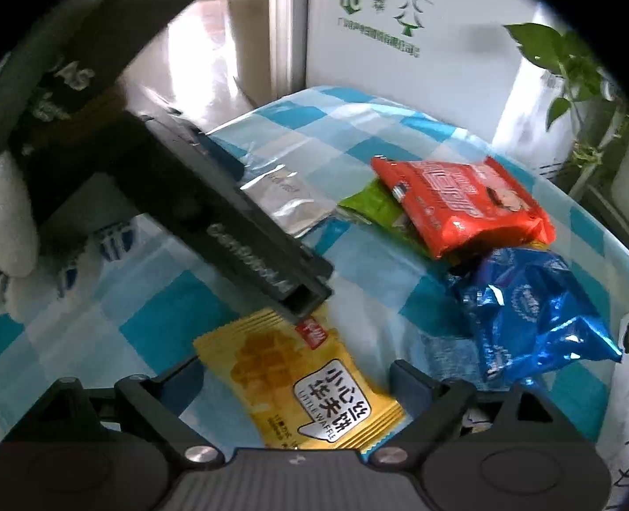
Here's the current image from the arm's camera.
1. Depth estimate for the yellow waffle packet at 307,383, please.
About 0.129 m.
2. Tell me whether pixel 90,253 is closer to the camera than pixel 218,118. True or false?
True.
